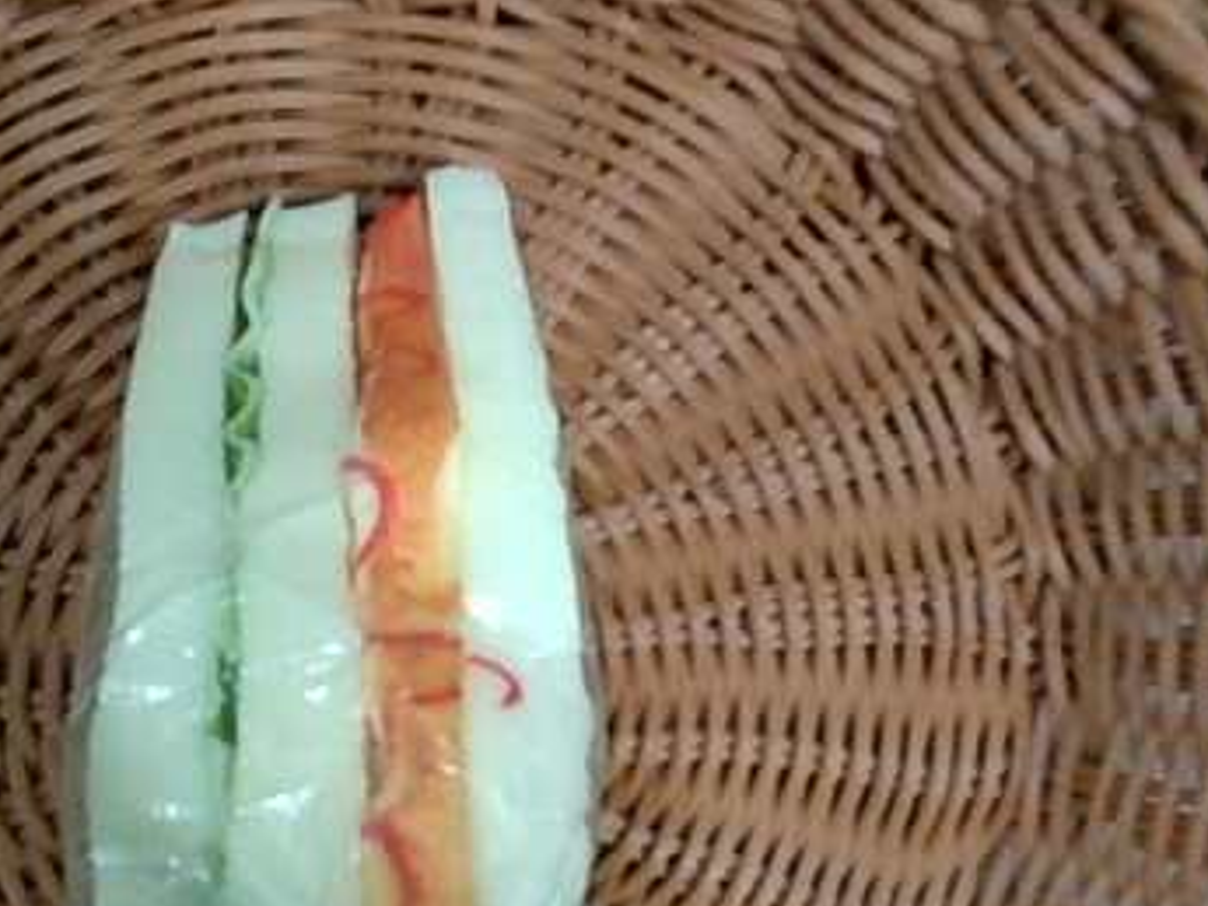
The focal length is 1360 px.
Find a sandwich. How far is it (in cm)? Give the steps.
Pixel: (337, 645)
Edges: (90, 713), (597, 730)
Apparent size = √((597 - 90)² + (730 - 713)²) = 507 px
Actual size ≈ 4.8 cm
Distance = focal length · actual size / apparent size = 1360 · 4.8 / 507 = 12.9 cm
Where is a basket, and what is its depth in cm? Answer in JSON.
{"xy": [985, 470], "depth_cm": 21.7}
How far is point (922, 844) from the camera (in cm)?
22.2
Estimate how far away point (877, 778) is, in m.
0.22
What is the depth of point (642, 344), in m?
0.21
